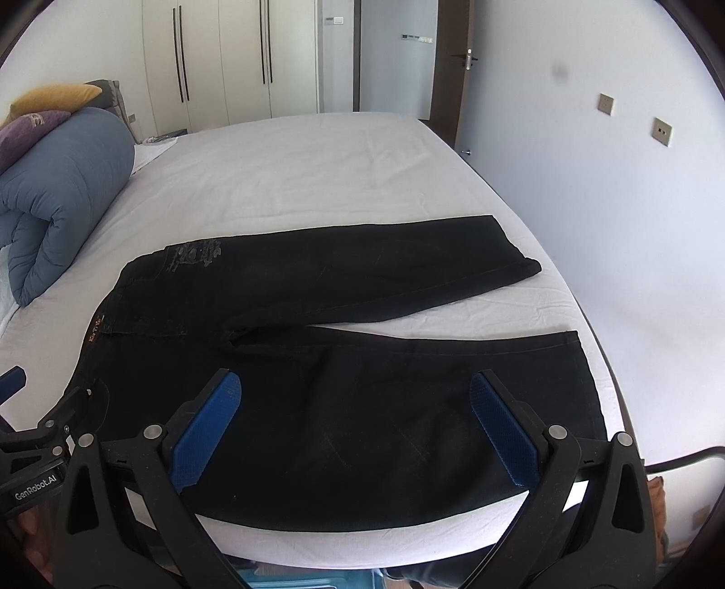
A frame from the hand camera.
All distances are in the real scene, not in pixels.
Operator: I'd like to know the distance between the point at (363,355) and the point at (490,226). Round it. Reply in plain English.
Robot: The direct distance between the point at (363,355) and the point at (490,226) works out to 0.39 m.
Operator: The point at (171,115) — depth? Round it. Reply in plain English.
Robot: The range from the camera to the point at (171,115) is 2.18 m.
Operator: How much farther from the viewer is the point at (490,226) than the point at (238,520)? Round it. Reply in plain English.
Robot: How much farther the point at (490,226) is than the point at (238,520) from the camera: 0.32 m.
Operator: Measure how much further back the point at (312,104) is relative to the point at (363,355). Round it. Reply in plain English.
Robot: Seen from the camera, the point at (312,104) lies further off than the point at (363,355) by about 2.11 m.
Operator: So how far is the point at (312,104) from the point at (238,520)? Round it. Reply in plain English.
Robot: From the point at (312,104) to the point at (238,520) it is 3.22 m.
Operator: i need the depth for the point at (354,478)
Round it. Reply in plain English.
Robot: The depth at the point at (354,478) is 0.25 m.
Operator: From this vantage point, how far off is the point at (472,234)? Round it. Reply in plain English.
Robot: The distance from the camera to the point at (472,234) is 0.50 m.
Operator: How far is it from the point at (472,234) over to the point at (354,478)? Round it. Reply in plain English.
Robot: The distance from the point at (472,234) to the point at (354,478) is 0.46 m.
